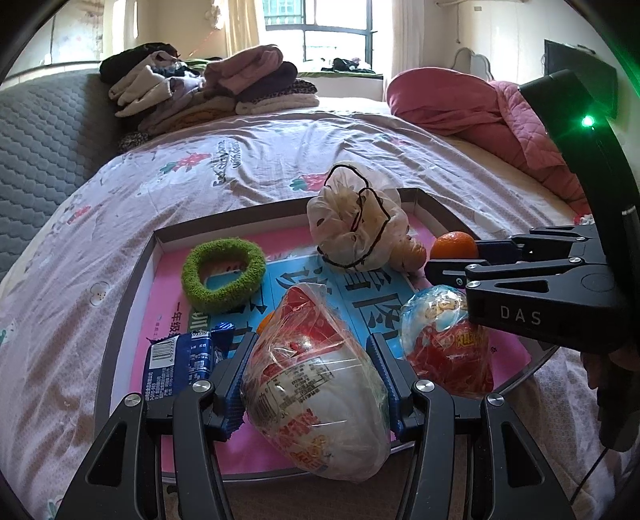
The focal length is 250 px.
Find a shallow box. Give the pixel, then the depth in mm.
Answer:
[132,280], 170 mm

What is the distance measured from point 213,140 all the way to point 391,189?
528mm

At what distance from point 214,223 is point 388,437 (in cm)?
23.5

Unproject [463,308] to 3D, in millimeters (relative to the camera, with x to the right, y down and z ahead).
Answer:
(75, 17, 108)

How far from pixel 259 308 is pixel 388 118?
631mm

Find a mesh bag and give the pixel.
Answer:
(355, 223)

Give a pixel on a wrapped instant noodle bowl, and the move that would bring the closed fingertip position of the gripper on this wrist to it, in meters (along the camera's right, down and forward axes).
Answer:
[315,388], offset (0.000, -0.001, -0.062)

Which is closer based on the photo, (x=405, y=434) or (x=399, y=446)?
(x=405, y=434)

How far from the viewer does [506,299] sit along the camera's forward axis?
78 mm

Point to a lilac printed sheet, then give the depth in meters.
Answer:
(239, 168), 0.372 meters

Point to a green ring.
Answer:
[224, 272]

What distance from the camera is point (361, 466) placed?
0.064 meters

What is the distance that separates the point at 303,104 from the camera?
0.925 metres

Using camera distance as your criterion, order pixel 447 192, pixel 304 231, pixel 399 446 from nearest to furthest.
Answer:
pixel 399 446
pixel 304 231
pixel 447 192

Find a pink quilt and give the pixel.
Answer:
[480,116]

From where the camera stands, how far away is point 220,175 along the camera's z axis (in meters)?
0.360

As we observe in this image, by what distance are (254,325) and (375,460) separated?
123 millimetres

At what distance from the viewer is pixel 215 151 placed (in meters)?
0.453

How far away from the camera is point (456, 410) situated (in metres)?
0.064

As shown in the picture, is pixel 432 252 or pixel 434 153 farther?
pixel 434 153

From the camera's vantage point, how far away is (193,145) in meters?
0.511

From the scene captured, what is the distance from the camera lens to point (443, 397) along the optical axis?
0.218 ft

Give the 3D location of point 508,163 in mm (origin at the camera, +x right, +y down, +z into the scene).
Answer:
(560, -324, 500)
